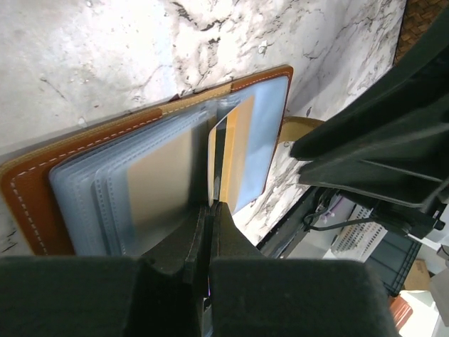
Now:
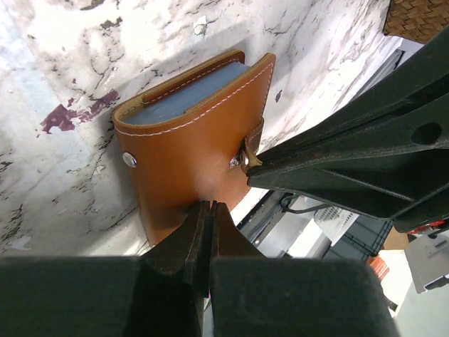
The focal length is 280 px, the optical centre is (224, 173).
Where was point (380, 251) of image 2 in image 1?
[401, 291]
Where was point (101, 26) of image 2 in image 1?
[208, 41]
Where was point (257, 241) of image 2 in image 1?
[281, 257]
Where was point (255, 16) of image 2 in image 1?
[297, 43]
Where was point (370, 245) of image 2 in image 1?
[390, 284]
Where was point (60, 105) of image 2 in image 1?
[177, 94]
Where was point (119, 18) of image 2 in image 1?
[219, 38]
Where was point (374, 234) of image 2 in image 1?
[393, 272]
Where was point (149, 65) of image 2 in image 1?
[229, 73]
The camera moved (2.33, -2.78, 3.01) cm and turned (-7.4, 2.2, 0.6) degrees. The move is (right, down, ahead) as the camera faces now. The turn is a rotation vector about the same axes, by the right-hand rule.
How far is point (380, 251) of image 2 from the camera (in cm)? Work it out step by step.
Same point in image 1: (401, 291)
Lens distortion: small
Corrected for the turn = (401, 291) rotated by (7.4, -2.2, -0.6) degrees = (380, 247)
Shift in y = 247 - 251 = -4 px, too small to triangulate
Depth ≈ 246.2 cm
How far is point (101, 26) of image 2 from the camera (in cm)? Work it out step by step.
Same point in image 1: (208, 41)
Lens distortion: small
Corrected for the turn = (208, 41) rotated by (7.4, -2.2, -0.6) degrees = (194, -7)
Shift in x = 194 - 101 = 93 px
Pixels from centre = 194 - 224 = -30 px
Depth = (focal length * move right - pixels from centre * move ahead) / shift = (280 * 2.33 - (-30) * 3.01) / 93 = (652.4 - (-90.3)) / 93 = 742.7 / 93 = 8.0 cm
